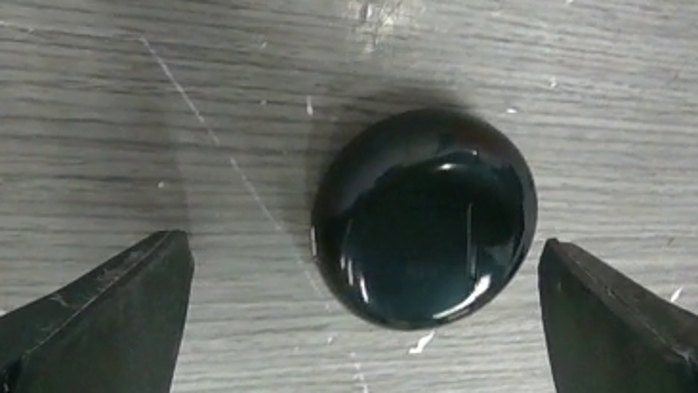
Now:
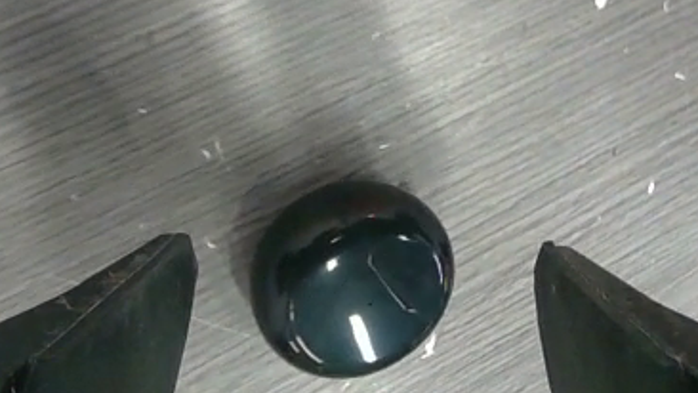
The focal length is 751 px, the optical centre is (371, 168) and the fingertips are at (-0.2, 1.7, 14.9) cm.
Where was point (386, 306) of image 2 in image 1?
[457, 259]
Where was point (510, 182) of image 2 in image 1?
[581, 216]
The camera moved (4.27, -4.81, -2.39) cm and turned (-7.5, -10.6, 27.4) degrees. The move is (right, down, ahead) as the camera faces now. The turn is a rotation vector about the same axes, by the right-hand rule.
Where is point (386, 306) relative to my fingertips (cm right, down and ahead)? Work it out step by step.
Match in image 1: (457, 259)
Lens distortion: small
Corrected for the turn = (457, 259) rotated by (7.5, 10.6, -27.4) degrees = (607, 80)
Parallax in y = 80 - 306 = -226 px
Pixels from centre = 80 - 168 = -88 px
Depth = (focal length * move down - pixels from centre * move ahead) / parallax = (751 * (-4.81) - (-88) * (-2.39)) / (-226) = (-3612.31 - 210.32) / (-226) = -3822.63 / (-226) = 16.9 cm
Right of the camera = (x - centre x) * depth / focal length = (386 - 371) * 16.9 / 751 = 0.3 cm
Down from the camera = (y - centre y) * depth / focal length = (306 - 168) * 16.9 / 751 = 3.1 cm
Offset = (right, down, depth) - fingertips = (0.3, 3.1, 16.9) - (-0.2, 1.7, 14.9) = (0.5, 1.4, 2.0) cm
Between the fingers? no
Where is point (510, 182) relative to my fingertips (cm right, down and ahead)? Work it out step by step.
Match in image 1: (581, 216)
Lens distortion: small
Corrected for the turn = (581, 216) rotated by (7.5, 10.6, -27.4) degrees = (713, -24)
Parallax in y = -24 - 182 = -206 px
Pixels from centre = -24 - 168 = -192 px
Depth = (focal length * move down - pixels from centre * move ahead) / parallax = (751 * (-4.81) - (-192) * (-2.39)) / (-206) = (-3612.31 - 458.88) / (-206) = -4071.19 / (-206) = 19.8 cm
Right of the camera = (x - centre x) * depth / focal length = (510 - 371) * 19.8 / 751 = 3.7 cm
Down from the camera = (y - centre y) * depth / focal length = (182 - 168) * 19.8 / 751 = 0.4 cm
Offset = (right, down, depth) - fingertips = (3.7, 0.4, 19.8) - (-0.2, 1.7, 14.9) = (3.9, -1.3, 4.9) cm
Between the fingers? no
